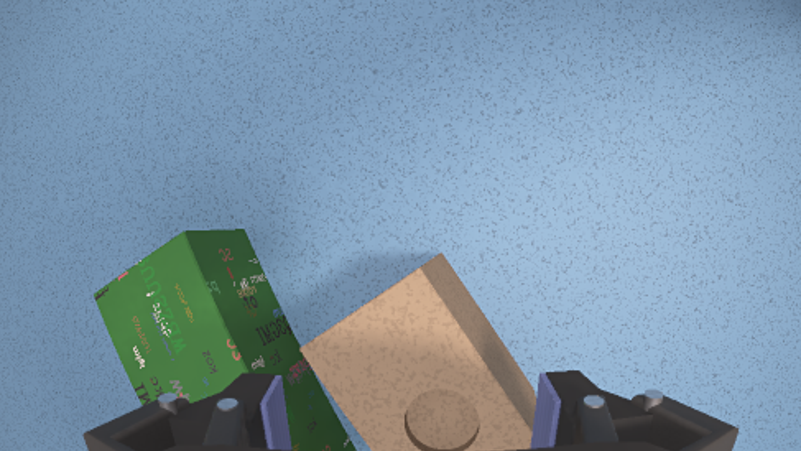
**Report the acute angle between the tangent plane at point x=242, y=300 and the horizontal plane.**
Around 90°.

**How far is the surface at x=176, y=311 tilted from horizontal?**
Around 0°.

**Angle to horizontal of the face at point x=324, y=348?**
Around 0°.

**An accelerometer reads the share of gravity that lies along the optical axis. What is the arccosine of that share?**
Around 10°.

